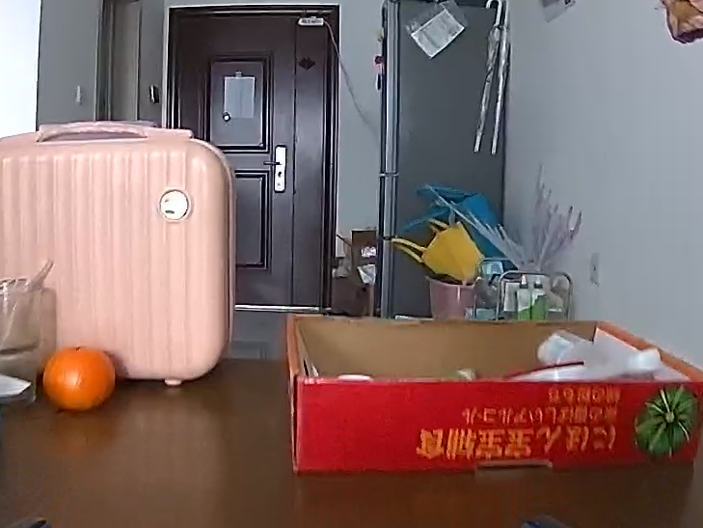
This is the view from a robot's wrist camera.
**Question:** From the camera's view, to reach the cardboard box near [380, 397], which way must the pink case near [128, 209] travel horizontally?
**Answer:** Right.

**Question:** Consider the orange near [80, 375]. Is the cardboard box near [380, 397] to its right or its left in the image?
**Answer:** Right.

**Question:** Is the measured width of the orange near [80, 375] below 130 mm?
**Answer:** Yep.

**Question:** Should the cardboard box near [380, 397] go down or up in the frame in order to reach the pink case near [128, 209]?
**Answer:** Up.

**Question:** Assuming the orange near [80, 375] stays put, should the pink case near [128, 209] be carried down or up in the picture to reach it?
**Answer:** Down.

